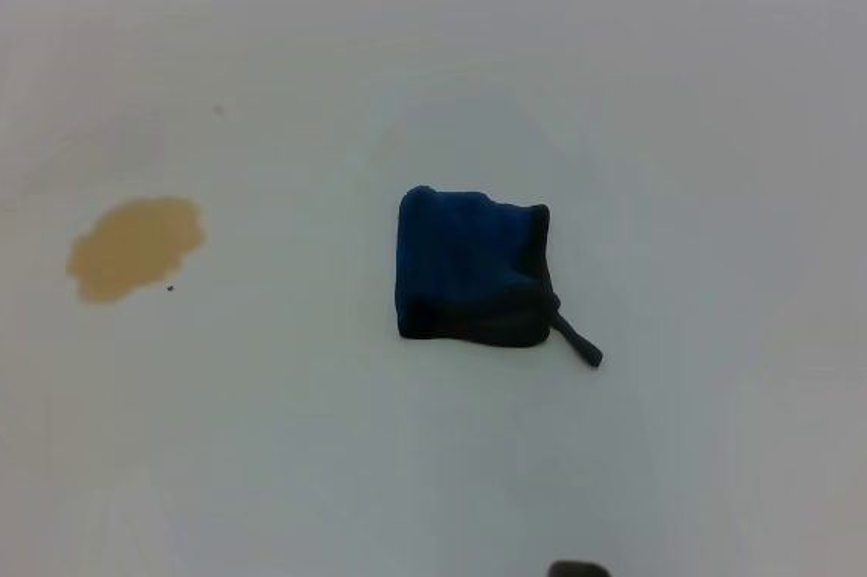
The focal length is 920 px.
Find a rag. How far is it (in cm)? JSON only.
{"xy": [471, 283], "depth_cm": 57.0}
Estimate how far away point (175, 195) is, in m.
0.641
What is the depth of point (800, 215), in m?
0.615
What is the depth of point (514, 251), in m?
0.586
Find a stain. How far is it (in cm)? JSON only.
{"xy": [136, 247], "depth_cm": 61.6}
